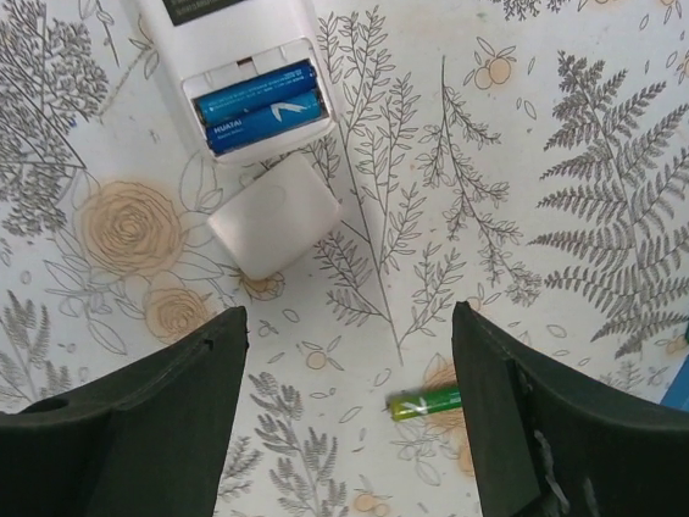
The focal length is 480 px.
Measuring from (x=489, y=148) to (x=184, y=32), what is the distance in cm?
12.8

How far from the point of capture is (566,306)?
233 mm

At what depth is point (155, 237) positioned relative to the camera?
196 mm

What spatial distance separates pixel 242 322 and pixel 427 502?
0.578ft

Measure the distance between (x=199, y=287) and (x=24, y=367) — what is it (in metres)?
0.082

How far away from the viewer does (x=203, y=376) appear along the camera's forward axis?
10.7 centimetres

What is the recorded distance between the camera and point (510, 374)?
9.4cm

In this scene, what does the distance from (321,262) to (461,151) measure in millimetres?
77

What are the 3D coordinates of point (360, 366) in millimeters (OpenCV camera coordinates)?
(8, 51, 227)

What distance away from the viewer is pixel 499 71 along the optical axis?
19.6cm

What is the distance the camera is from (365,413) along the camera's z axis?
9.25 inches

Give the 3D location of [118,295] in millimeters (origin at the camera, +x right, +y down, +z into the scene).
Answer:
(-94, 16, 201)

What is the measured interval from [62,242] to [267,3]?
121 mm

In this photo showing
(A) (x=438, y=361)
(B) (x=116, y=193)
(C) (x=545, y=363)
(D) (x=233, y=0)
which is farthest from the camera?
(A) (x=438, y=361)

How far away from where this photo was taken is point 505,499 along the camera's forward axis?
0.098 m

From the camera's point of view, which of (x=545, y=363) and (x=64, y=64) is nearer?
(x=545, y=363)

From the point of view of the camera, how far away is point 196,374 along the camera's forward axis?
0.103 m

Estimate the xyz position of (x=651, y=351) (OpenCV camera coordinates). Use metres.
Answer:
(0.163, 0.050, 0.249)

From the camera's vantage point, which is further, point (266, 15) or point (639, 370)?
point (639, 370)

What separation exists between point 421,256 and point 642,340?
13.3 cm

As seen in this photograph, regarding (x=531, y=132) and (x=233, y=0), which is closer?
(x=233, y=0)

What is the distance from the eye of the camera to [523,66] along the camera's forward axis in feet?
0.645

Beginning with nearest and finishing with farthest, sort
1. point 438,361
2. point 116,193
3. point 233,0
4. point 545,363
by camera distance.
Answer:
point 545,363, point 233,0, point 116,193, point 438,361
